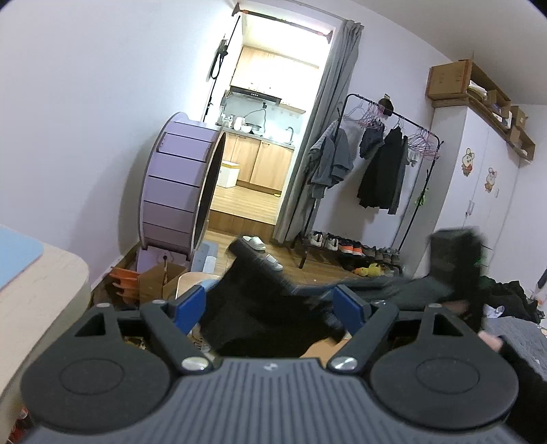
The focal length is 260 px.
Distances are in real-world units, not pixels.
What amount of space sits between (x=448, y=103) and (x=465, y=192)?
883 mm

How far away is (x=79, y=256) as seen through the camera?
0.765 meters

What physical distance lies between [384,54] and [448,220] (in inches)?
66.18

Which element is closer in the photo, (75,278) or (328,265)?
(75,278)

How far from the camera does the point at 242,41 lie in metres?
2.908

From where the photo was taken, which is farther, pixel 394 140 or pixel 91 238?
pixel 394 140

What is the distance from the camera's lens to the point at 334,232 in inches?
91.08

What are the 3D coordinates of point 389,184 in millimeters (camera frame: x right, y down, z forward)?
(919, -348, 1779)

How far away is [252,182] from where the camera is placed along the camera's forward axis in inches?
143.10

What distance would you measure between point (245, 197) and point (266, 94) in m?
1.677

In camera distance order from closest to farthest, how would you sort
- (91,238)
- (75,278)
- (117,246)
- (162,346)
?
(162,346)
(75,278)
(91,238)
(117,246)

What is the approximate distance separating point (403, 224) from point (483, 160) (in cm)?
109.6

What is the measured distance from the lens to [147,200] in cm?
103.8

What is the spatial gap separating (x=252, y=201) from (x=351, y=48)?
196.7 centimetres

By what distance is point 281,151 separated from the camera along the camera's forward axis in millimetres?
3532

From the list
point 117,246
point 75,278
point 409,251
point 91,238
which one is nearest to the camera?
point 75,278

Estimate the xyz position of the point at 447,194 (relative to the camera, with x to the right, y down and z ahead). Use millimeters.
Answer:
(1546, -307, 1815)

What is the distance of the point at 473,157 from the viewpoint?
1722 millimetres

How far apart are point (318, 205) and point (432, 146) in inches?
49.74

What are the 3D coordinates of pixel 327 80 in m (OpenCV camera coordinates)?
(0.499, -1.275, 1.876)

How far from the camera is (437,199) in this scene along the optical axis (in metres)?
1.919

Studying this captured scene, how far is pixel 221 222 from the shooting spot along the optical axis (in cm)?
224.8
